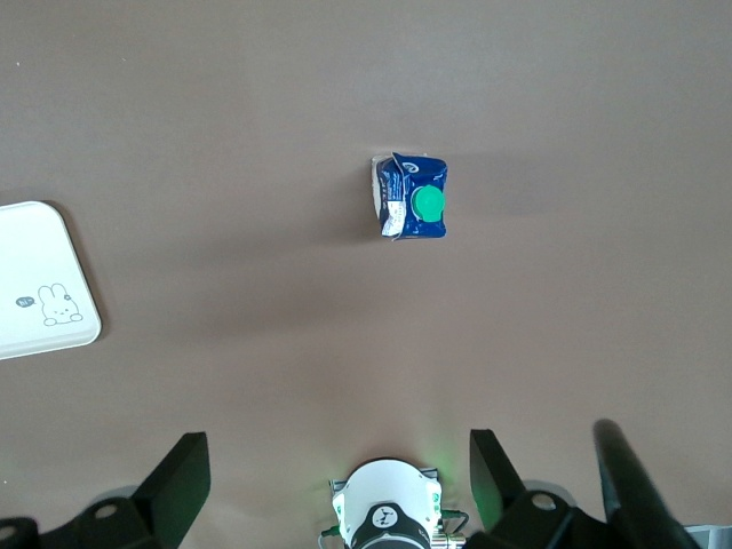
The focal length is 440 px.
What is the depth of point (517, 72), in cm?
57.7
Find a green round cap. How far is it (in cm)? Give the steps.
Pixel: (428, 199)
Endpoints: (428, 185), (428, 221)
Apparent span = 221 - 185 = 36 px
True span ~ 3.4 cm
Distance from the camera = focal length * true span / apparent span = 440 * 3.4 / 36 = 41.6 cm
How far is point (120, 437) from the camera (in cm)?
73.1
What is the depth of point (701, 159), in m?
0.612
